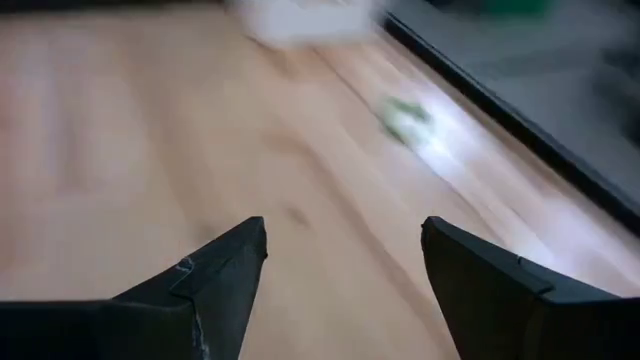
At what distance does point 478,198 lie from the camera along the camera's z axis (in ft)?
0.987

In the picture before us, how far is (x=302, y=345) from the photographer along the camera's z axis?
197 millimetres

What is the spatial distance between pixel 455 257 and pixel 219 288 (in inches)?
2.34

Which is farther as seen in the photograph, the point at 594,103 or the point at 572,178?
the point at 594,103

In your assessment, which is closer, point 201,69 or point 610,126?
point 201,69

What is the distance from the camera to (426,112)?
378mm

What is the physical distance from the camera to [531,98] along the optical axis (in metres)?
2.108

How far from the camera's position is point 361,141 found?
12.87 inches

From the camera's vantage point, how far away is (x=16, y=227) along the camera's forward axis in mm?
217

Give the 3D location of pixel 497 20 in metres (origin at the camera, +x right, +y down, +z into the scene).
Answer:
(1.630, -1.429, 2.913)

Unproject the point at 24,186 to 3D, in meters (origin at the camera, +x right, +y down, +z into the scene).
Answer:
(-0.216, 0.006, 0.237)

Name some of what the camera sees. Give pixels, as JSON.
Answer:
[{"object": "green rubber band", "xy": [406, 114]}]

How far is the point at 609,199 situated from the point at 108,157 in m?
0.458

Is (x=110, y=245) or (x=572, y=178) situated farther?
(x=572, y=178)

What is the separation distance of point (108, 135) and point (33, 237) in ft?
0.337

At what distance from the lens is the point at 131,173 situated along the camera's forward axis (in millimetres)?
260

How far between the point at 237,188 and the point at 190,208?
1.56 inches

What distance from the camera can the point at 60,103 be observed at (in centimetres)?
29.8
